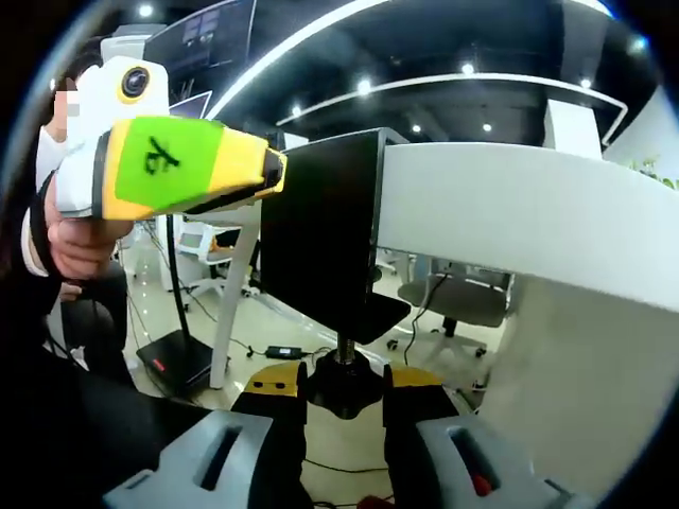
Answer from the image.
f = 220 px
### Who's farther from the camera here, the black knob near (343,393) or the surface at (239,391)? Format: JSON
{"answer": "surface at (239,391)"}

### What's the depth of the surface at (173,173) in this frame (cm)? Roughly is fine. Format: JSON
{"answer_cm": 4}

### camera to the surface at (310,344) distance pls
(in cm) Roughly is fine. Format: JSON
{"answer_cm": 118}

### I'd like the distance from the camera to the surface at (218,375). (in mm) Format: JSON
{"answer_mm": 695}

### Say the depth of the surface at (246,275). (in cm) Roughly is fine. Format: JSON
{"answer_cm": 177}

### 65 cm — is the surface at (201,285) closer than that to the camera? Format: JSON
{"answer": false}

